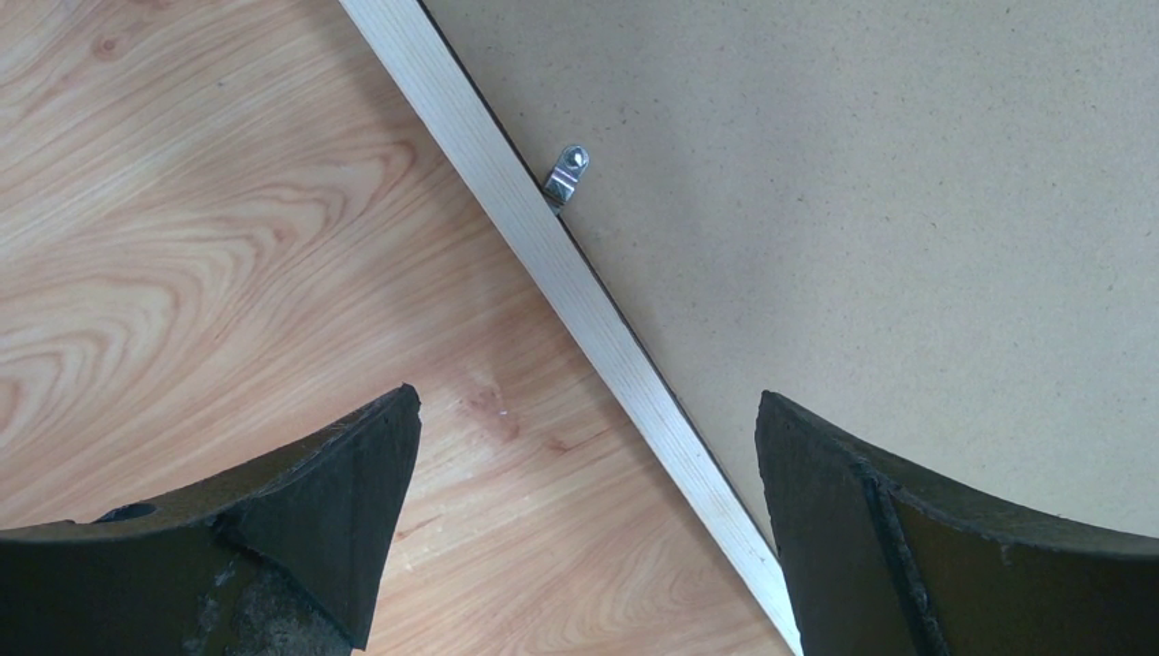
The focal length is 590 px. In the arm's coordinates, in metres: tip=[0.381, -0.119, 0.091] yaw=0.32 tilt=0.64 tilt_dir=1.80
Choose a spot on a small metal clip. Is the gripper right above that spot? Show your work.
Small metal clip: pixel (569, 170)
Where the gripper would land: (570, 325)
Error right in the image: about -0.001 m
Error up in the image: about 0.057 m
Image right, in the arm's axes = (cos(yaw), sin(yaw)) = (cos(0.32), sin(0.32)) = (0.949, 0.315)
Image up, in the arm's axes = (-sin(yaw), cos(yaw)) = (-0.315, 0.949)
Move = error right * image right + error up * image up = -0.001 * (0.949, 0.315) + 0.057 * (-0.315, 0.949) = (-0.019, 0.054) m
New position = tip + move = (0.381, -0.119) + (-0.019, 0.054) = (0.362, -0.065) m
Distance to move = sqrt((-0.019)^2 + 0.054^2) = 0.057 m
Lined up (within 0.02 m)? 0.057 >= 0.02, so no
